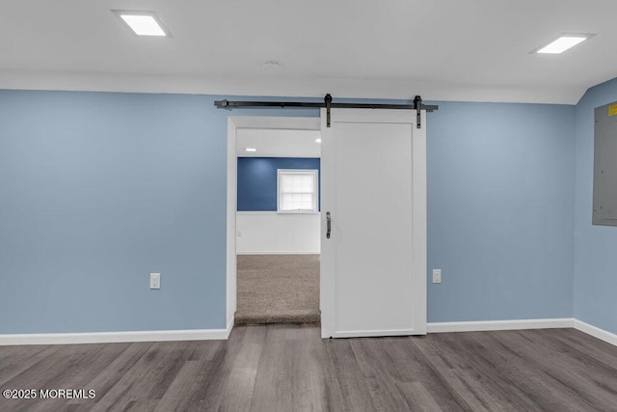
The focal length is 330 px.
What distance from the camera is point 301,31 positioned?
205 cm

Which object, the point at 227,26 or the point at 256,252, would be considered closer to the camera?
the point at 227,26

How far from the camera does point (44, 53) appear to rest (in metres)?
2.36

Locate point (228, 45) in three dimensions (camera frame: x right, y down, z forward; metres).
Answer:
(-0.55, -1.09, 2.25)

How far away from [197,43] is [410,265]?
2.41 metres

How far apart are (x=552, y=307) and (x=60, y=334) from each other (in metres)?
4.36

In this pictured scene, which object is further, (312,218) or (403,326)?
(312,218)

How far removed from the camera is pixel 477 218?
3.03m

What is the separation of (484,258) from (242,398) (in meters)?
2.37

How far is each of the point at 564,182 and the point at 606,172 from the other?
33cm

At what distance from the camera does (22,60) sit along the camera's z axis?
2.47 metres

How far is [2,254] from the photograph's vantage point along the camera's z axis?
2709 millimetres

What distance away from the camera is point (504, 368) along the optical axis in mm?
2340

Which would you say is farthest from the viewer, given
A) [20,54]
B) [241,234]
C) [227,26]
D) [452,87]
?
[241,234]

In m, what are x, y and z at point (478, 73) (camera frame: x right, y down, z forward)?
(1.40, -1.08, 2.71)

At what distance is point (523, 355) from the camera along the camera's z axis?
2527 millimetres

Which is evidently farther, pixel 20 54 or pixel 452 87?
pixel 452 87

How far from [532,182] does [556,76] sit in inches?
36.1

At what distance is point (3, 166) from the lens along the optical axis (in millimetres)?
2707

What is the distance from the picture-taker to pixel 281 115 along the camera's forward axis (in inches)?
115

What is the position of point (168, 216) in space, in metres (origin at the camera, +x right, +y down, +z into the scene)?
(-1.20, 0.09, 2.83)

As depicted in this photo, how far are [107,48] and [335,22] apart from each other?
1.60 m

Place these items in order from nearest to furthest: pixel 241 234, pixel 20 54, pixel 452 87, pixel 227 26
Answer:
pixel 227 26 → pixel 20 54 → pixel 452 87 → pixel 241 234
